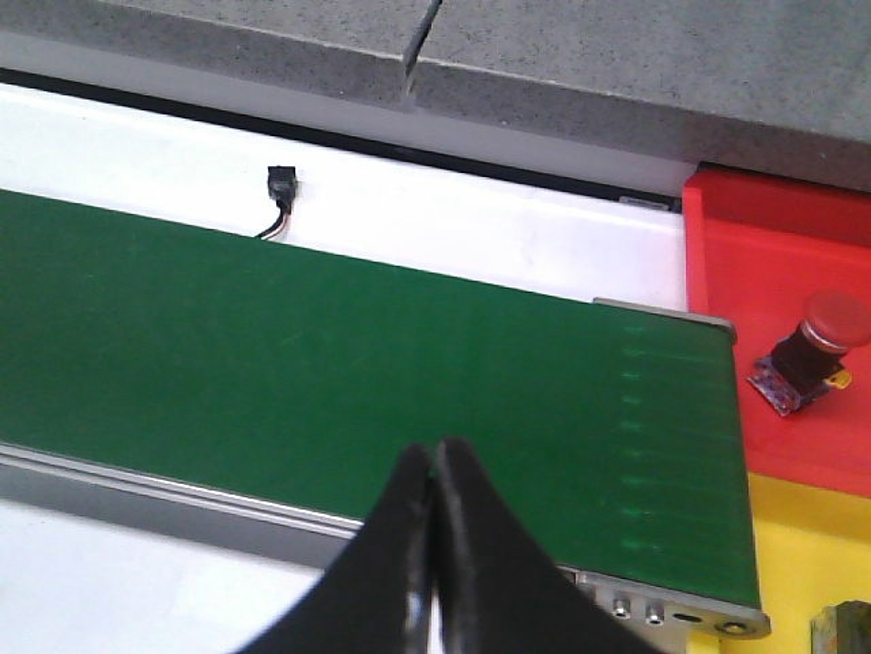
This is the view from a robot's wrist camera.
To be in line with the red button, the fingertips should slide 0.216 metres to the right.
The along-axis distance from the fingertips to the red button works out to 0.246 metres.
